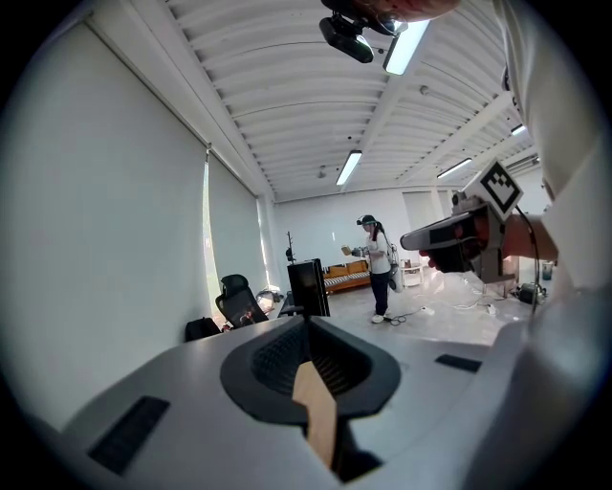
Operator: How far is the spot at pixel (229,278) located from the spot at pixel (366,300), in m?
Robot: 2.646
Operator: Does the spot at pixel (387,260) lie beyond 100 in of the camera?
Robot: no
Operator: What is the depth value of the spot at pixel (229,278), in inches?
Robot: 47.5
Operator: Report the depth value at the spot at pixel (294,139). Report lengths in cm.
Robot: 200.9
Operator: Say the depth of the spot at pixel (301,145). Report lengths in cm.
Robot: 220.5
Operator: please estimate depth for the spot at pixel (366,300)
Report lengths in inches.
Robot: 109.0
